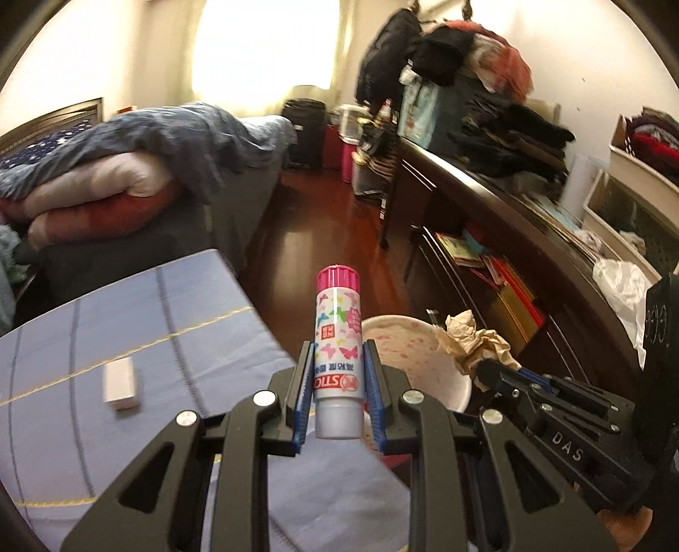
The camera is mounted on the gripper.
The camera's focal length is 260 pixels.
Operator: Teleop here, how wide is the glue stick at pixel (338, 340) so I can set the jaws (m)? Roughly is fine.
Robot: Approx. 0.02 m
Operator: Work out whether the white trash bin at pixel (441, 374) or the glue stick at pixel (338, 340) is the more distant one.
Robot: The white trash bin
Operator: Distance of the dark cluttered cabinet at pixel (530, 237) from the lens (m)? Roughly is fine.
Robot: Approx. 0.41 m
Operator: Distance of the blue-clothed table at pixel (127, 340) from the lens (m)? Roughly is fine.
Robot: Approx. 0.24 m
